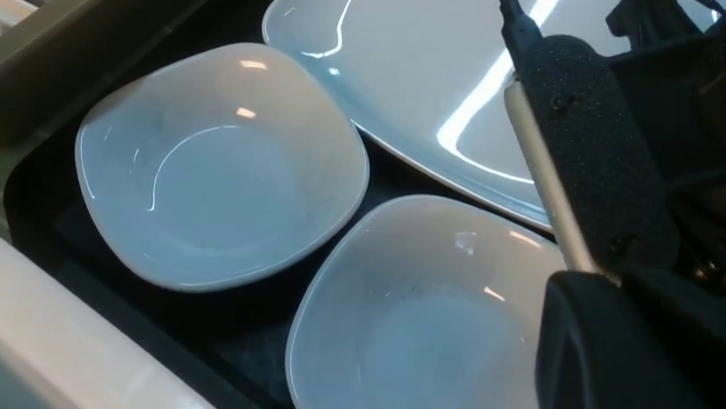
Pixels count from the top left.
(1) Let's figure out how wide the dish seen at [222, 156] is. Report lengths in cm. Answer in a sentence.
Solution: The width across the dish seen at [222, 156] works out to 12.5 centimetres.
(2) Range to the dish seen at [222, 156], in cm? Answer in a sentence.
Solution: The dish seen at [222, 156] sits 39.9 centimetres from the camera.
